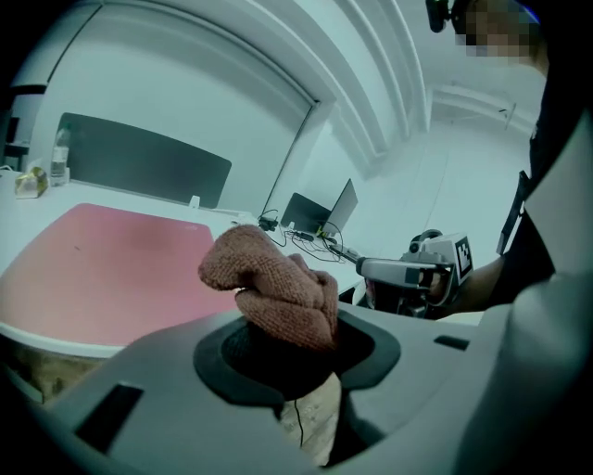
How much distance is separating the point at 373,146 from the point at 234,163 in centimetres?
158.4

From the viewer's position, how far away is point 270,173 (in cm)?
98.1

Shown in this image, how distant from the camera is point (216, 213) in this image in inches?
23.98

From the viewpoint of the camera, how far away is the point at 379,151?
145.7cm

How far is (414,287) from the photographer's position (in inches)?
5.21

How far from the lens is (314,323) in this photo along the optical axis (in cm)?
6.3

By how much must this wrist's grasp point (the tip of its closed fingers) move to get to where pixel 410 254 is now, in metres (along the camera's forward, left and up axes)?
(0.090, -0.186, 0.022)

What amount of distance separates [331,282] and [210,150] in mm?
938

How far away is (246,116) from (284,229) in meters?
0.770

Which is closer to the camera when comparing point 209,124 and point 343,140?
point 209,124

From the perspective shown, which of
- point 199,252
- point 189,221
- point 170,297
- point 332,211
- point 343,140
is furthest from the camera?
point 343,140

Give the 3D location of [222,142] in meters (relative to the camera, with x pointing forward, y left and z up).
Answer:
(0.686, 0.437, 0.560)

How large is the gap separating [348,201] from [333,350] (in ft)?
3.447

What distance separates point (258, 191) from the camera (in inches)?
39.02

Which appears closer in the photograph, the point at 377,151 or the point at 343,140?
the point at 343,140

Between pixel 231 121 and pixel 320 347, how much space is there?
102.6 cm

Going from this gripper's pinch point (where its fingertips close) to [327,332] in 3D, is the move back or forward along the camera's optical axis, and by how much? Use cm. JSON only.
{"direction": "back", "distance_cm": 4.4}

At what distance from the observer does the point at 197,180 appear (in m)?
0.496

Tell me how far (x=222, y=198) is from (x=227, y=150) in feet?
1.015

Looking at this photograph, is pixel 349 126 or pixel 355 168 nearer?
pixel 349 126

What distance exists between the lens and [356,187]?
59.03 inches

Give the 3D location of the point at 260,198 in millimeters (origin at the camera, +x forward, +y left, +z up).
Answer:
(1034, 271, 286)

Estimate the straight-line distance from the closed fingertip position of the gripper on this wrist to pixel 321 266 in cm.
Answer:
49.3

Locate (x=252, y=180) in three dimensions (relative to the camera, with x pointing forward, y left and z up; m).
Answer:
(0.924, 0.308, 0.394)

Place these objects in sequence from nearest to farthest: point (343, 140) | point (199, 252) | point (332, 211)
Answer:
1. point (199, 252)
2. point (332, 211)
3. point (343, 140)

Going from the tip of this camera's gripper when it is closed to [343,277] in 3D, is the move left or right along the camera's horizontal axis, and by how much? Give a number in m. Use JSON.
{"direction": "right", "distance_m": 0.196}

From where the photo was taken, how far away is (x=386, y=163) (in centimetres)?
141.0
